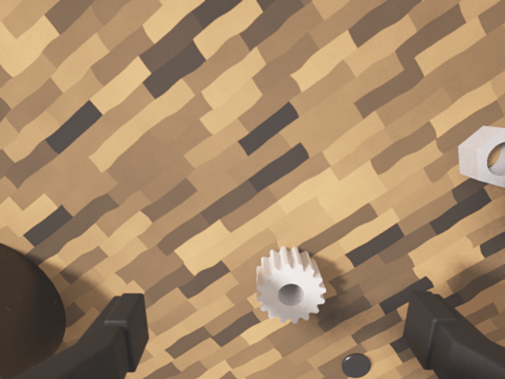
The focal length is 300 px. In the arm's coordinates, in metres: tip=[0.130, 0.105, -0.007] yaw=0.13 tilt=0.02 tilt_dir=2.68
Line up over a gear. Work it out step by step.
Gear: pixel (289, 294)
Where the gripper would land: (269, 239)
Error right in the image ≈ 0.011 m
Error up in the image ≈ -0.029 m
Image right, in the arm's axes = (cos(yaw), sin(yaw)) = (cos(0.13), sin(0.13)) = (0.992, 0.130)
Image up, in the arm's axes = (-sin(yaw), cos(yaw)) = (-0.130, 0.992)
Move = error right × image right + error up × image up = 0.011 × (0.992, 0.130) + (-0.029) × (-0.130, 0.992) = (0.015, -0.027) m
Target = tip + move = (0.130, 0.105) + (0.015, -0.027) = (0.145, 0.078) m
Distance to move = √(0.015² + (-0.027)²) = 0.031 m
Lined up before the move (within 0.02 m)? 0.031 ≥ 0.02, so no
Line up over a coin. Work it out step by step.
Coin: pixel (356, 365)
Where the gripper would land: (269, 239)
Error right in the image ≈ 0.057 m
Error up in the image ≈ -0.087 m
Image right, in the arm's axes = (cos(yaw), sin(yaw)) = (cos(0.13), sin(0.13)) = (0.992, 0.130)
Image up, in the arm's axes = (-sin(yaw), cos(yaw)) = (-0.130, 0.992)
Move = error right × image right + error up × image up = 0.057 × (0.992, 0.130) + (-0.087) × (-0.130, 0.992) = (0.068, -0.079) m
Target = tip + move = (0.130, 0.105) + (0.068, -0.079) = (0.198, 0.026) m
Distance to move = √(0.068² + (-0.079)²) = 0.104 m
Lined up before the move (within 0.02 m)? 0.104 ≥ 0.02, so no
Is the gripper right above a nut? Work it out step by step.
Nut: pixel (478, 154)
Where the gripper would land: (269, 239)
Error right in the image ≈ 0.098 m
Error up in the image ≈ 0.052 m
Image right, in the arm's axes = (cos(yaw), sin(yaw)) = (cos(0.13), sin(0.13)) = (0.992, 0.130)
Image up, in the arm's axes = (-sin(yaw), cos(yaw)) = (-0.130, 0.992)
Move = error right × image right + error up × image up = 0.098 × (0.992, 0.130) + 0.052 × (-0.130, 0.992) = (0.090, 0.064) m
Target = tip + move = (0.130, 0.105) + (0.090, 0.064) = (0.220, 0.169) m
Distance to move = √(0.090² + 0.064²) = 0.110 m
Lined up (within 0.02 m)? 0.110 ≥ 0.02, so no
